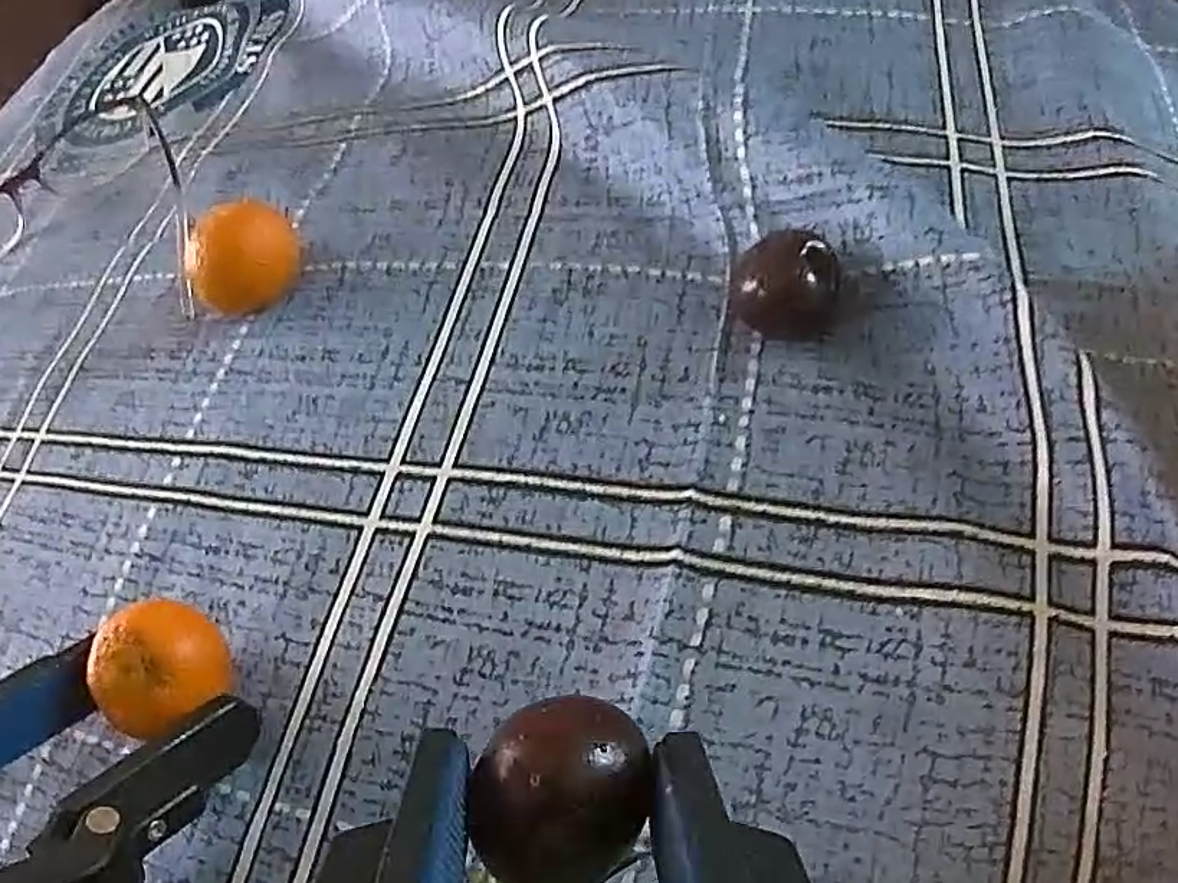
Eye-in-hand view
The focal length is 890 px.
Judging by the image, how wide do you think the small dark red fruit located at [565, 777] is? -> approx. 2.3cm
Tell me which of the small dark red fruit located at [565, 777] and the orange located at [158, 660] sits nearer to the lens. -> the small dark red fruit
